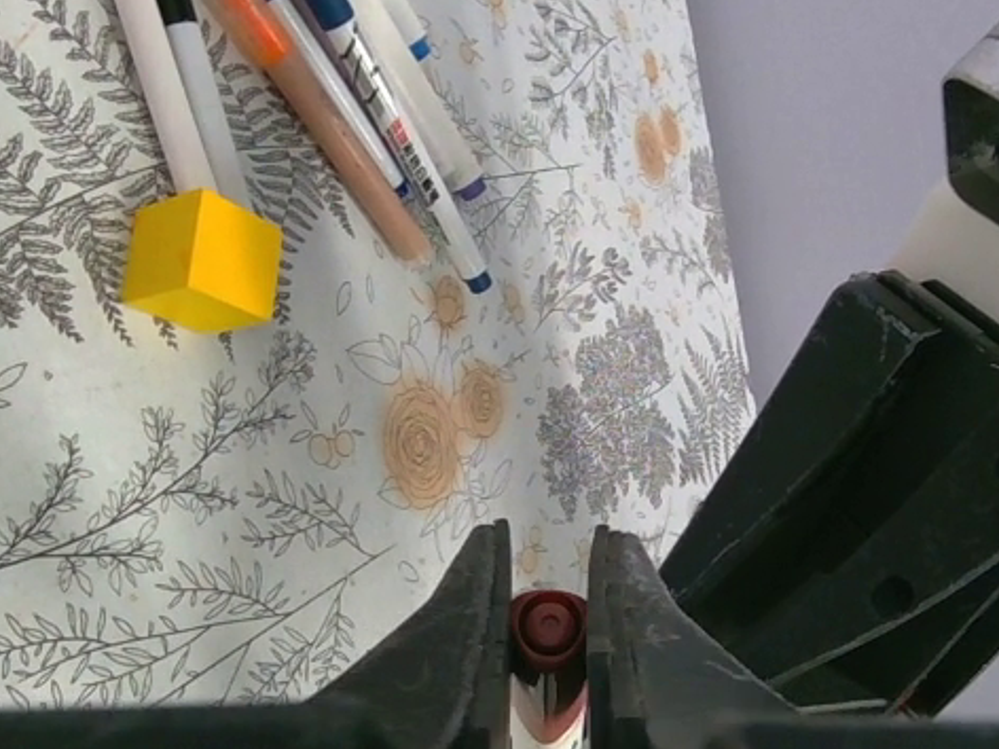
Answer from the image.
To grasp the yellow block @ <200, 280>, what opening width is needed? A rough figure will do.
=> About 3 centimetres, judging by the image.
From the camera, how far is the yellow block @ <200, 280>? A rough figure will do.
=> 21 centimetres from the camera.
